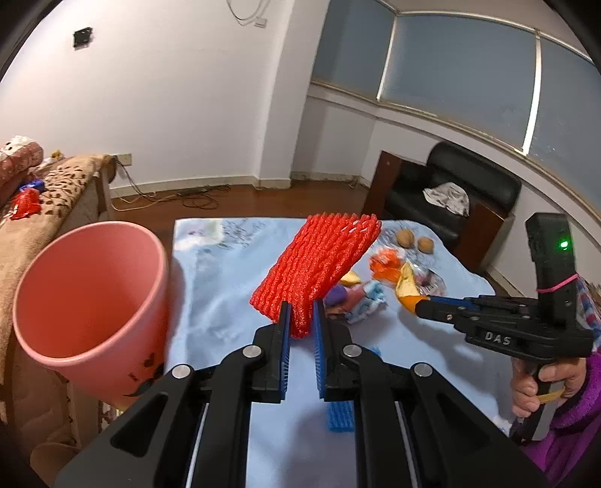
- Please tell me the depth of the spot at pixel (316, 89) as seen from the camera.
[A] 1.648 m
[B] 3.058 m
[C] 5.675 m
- [A] 1.648 m
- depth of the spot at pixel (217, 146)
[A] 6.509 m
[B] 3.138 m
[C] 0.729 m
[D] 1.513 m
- [D] 1.513 m
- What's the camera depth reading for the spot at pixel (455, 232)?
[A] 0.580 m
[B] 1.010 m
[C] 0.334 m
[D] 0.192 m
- [B] 1.010 m
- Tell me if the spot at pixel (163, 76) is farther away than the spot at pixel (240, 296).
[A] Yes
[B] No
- [A] Yes
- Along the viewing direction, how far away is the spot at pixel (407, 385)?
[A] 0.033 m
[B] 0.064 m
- [B] 0.064 m
